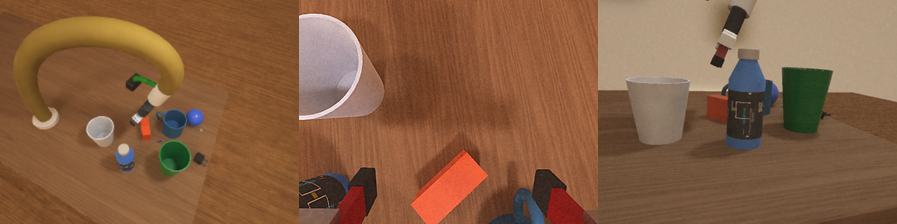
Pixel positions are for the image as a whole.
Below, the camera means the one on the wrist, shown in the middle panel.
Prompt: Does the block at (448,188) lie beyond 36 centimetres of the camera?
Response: No

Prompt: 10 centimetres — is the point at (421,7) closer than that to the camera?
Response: No

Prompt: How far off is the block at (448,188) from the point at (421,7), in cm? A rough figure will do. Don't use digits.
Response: Twenty-two centimetres

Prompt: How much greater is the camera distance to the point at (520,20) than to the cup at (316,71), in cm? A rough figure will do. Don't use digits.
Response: Five centimetres

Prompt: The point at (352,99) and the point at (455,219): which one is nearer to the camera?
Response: The point at (352,99)

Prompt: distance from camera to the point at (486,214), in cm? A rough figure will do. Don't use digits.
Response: Twenty-one centimetres

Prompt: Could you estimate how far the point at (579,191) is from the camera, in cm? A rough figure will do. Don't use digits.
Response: Twenty-one centimetres

